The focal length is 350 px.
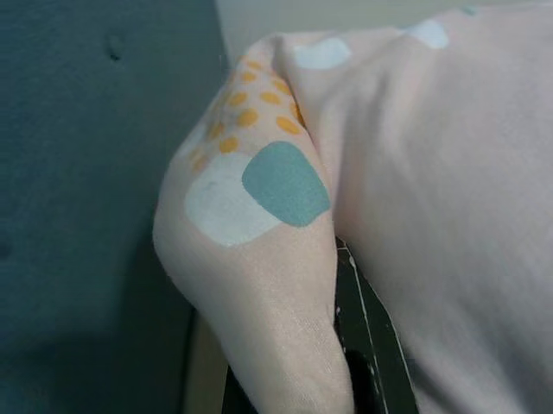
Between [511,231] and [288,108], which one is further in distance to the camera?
[288,108]

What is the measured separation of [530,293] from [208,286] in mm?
60

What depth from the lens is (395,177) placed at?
8.5cm

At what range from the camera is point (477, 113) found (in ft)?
0.29

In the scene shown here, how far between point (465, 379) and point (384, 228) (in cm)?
3.5

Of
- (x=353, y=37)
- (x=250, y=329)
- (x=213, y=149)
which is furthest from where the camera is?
(x=353, y=37)

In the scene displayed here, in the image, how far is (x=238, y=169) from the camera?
0.251 ft

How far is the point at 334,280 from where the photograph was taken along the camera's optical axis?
7.3 centimetres

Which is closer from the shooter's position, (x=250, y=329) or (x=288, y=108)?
(x=250, y=329)

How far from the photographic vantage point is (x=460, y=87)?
0.312ft

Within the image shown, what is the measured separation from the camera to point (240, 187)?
7.3cm

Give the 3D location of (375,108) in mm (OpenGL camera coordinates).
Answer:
(26, 27, -96)

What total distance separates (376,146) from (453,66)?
3.8 cm

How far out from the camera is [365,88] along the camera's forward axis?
10.2cm

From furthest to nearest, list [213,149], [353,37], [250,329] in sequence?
1. [353,37]
2. [213,149]
3. [250,329]

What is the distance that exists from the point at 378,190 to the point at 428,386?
4.4 centimetres

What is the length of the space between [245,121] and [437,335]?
2.56 inches

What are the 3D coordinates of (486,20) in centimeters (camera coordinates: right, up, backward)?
(7.0, 6.3, -11.8)

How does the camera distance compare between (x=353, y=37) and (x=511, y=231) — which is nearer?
(x=511, y=231)

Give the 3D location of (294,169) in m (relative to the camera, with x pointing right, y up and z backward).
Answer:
(0.003, 0.008, -0.075)

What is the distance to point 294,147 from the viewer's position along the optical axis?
81 millimetres

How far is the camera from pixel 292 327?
0.06m
